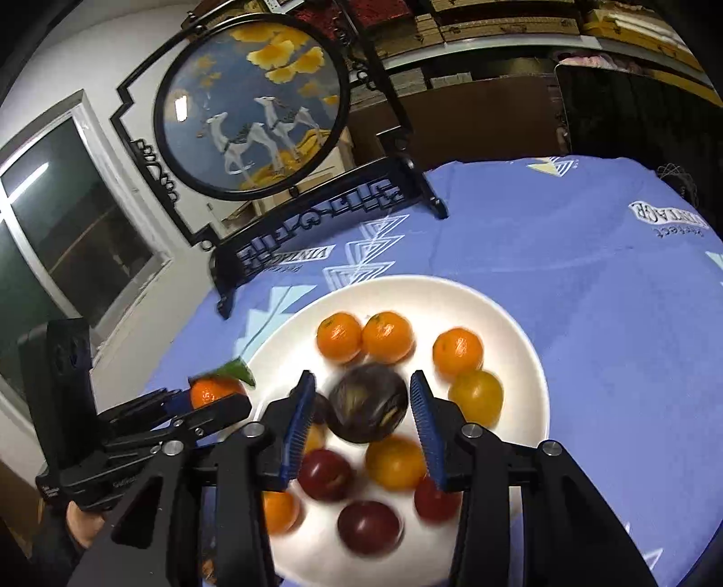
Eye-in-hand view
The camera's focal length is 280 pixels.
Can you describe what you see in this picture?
I see my gripper over a white plate of orange, yellow and dark red fruit on a blue tablecloth, with another gripper holding an orange fruit at the left and a round decorative screen in a black frame behind.
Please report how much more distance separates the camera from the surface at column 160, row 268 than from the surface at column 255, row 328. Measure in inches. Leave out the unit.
29.4
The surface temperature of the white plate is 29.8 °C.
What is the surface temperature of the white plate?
29.8 °C
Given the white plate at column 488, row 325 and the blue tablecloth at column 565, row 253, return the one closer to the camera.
white plate
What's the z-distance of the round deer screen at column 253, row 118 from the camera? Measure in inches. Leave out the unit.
12.3
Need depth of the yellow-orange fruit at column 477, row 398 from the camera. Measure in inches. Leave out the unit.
5.8
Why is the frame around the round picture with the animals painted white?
The frame around that picture is black, not white.
